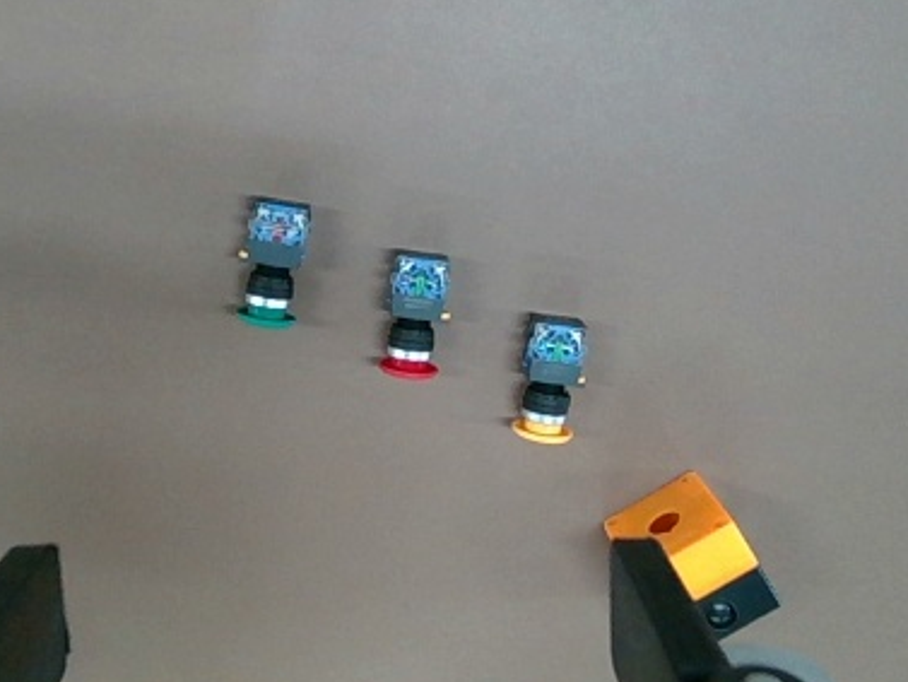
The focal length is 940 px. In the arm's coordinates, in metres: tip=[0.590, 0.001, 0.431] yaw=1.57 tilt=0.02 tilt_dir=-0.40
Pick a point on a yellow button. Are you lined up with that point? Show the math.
Yellow button: at (545, 377)
Going straight down, the gripper lands at: (380, 219)
Offset right in the picture ≈ 0.102 m
Offset up in the picture ≈ -0.098 m
Picture right, in the arm's axes = (cos(yaw), sin(yaw)) = (cos(1.57), sin(1.57)) = (0.001, 1.000)
Picture up, in the arm's axes = (-sin(yaw), cos(yaw)) = (-1.000, 0.001)
Move = offset right × picture right + offset up × picture up = 0.102 × (0.001, 1.000) + (-0.098) × (-1.000, 0.001) = (0.098, 0.102) m
New position = tip + move = (0.590, 0.001) + (0.098, 0.102) = (0.688, 0.103) m
Length of the move = √(0.098² + 0.102²) = 0.141 m
Lined up (within 0.02 m)? 0.141 ≥ 0.02, so no
